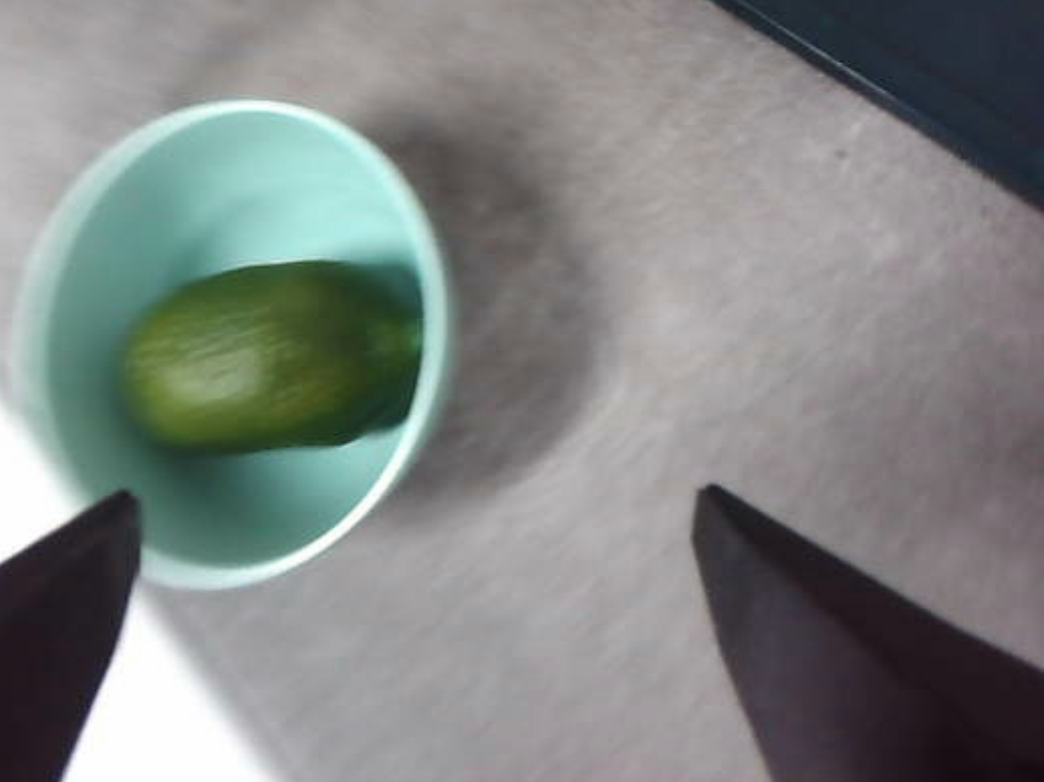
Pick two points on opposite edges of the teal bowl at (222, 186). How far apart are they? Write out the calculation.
True span ≈ 11.9 cm
Opposite edges: (67, 484), (405, 182)
Span in pixels = √((405 - 67)² + (484 - 182)²) = 453 px
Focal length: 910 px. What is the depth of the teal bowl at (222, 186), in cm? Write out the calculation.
Distance from the camera = focal length · true span / span in pixels = 910 · 11.9 / 453 = 23.9 cm
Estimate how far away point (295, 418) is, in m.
0.224
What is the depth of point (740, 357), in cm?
23.3
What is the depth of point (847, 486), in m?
0.220
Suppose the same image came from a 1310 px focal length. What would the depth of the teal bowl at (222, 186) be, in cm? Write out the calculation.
Distance from the camera = focal length · true span / span in pixels = 1310 · 11.9 / 453 = 34.4 cm
